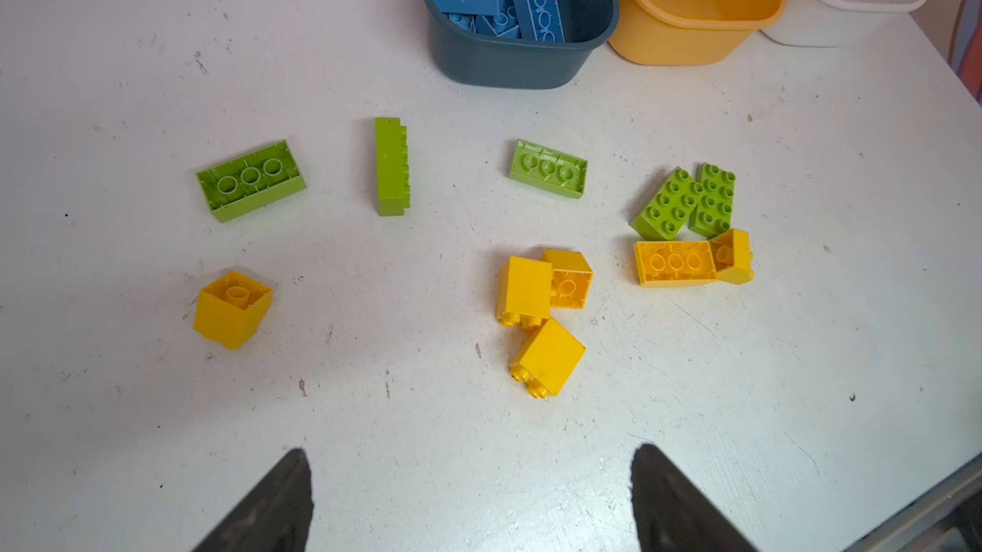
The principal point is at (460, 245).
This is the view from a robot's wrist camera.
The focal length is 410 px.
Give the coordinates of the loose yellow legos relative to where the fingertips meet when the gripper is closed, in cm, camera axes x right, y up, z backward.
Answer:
(5.2, -2.0, -18.1)
